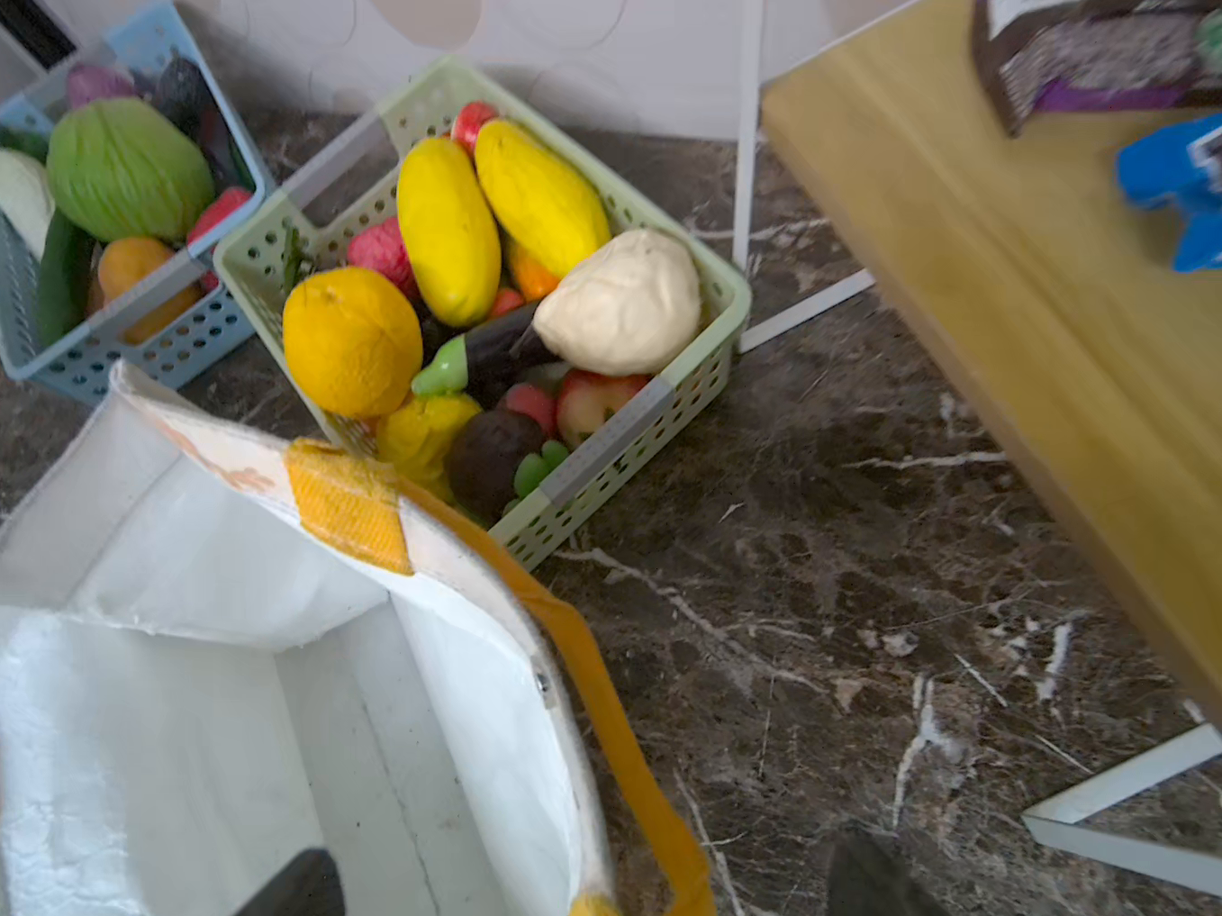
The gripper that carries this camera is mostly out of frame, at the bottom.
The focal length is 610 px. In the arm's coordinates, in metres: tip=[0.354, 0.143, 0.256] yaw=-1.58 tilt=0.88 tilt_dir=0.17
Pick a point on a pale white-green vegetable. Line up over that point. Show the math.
Pale white-green vegetable: at (620, 317)
Spot straight below the gripper: (683, 826)
Offset right in the image: about -0.010 m
Offset up in the image: about 0.217 m
Image right, in the arm's axes = (cos(yaw), sin(yaw)) = (cos(-1.58), sin(-1.58)) = (-0.009, -1.000)
Image up, in the arm's axes = (-sin(yaw), cos(yaw)) = (1.000, -0.009)
Move = offset right * image right + offset up * image up = -0.010 * (-0.009, -1.000) + 0.217 * (1.000, -0.009) = (0.217, 0.008) m
Goal = tip + move = (0.354, 0.143) + (0.217, 0.008) = (0.571, 0.151) m
Length of the move = sqrt(0.217^2 + 0.008^2) = 0.217 m
Lined up before moving (within 0.02 m)? 0.217 >= 0.02, so no
